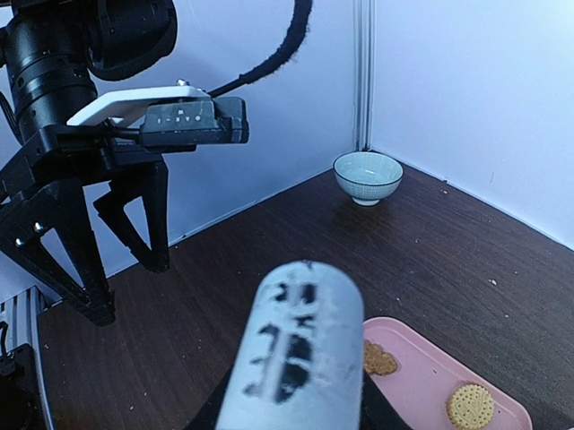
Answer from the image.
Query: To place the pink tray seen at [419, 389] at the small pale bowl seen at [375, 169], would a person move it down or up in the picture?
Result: up
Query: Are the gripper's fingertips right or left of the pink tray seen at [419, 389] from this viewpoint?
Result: left
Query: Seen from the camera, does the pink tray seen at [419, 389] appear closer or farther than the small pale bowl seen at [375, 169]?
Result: closer
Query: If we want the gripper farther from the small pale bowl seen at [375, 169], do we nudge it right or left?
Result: left
